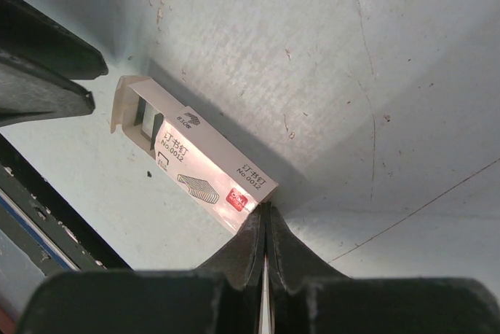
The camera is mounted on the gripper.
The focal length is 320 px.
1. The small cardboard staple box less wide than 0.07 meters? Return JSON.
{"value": true}
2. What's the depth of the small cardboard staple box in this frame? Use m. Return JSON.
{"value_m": 0.131}
